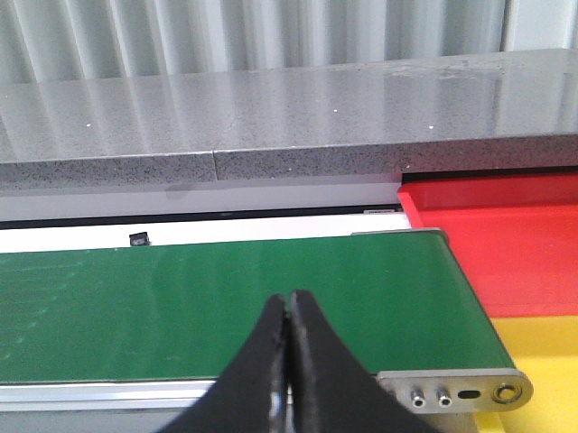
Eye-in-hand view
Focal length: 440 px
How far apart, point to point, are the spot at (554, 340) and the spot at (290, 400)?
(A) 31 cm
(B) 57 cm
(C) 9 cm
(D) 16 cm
A
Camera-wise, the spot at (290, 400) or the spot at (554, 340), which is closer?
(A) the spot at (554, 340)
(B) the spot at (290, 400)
B
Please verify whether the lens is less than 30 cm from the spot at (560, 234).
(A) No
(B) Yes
A
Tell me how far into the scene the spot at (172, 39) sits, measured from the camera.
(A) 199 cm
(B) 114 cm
B
